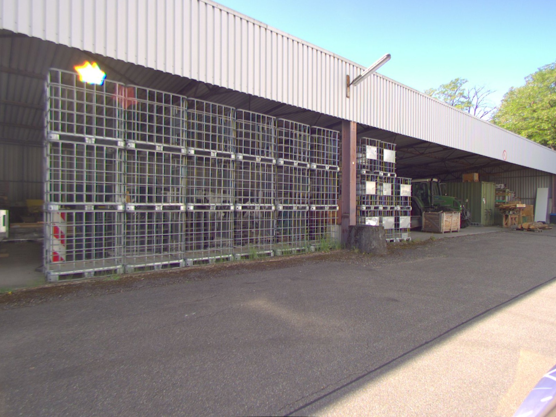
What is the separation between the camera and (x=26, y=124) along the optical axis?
1468cm

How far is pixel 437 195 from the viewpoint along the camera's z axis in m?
20.7

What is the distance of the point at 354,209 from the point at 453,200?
12.1 meters

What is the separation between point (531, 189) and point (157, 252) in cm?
3233

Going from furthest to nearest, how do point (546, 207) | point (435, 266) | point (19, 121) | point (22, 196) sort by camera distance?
point (546, 207) > point (22, 196) > point (19, 121) > point (435, 266)

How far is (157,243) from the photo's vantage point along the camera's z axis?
27.4 ft

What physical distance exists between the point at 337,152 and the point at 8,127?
14.4 meters

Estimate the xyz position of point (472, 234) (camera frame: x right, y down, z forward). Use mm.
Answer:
(8943, 1159, 15833)

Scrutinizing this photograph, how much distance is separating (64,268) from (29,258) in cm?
254

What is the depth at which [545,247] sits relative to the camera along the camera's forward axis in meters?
11.4

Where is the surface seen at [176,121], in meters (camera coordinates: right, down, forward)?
(-2.26, -1.88, 7.66)

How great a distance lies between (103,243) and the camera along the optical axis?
767cm

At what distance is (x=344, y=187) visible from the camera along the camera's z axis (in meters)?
11.0

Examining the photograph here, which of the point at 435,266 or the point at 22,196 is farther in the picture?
the point at 22,196

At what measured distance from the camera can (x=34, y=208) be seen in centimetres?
1521

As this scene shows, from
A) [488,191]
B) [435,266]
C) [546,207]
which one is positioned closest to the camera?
[435,266]

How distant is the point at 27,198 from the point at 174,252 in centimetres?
1153

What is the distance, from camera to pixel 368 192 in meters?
11.3

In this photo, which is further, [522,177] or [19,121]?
[522,177]

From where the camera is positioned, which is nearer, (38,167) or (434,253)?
(434,253)

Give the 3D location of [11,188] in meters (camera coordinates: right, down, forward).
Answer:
(-12.90, -0.95, 16.75)

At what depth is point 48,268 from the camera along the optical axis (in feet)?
19.5

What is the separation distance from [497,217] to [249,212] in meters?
21.6
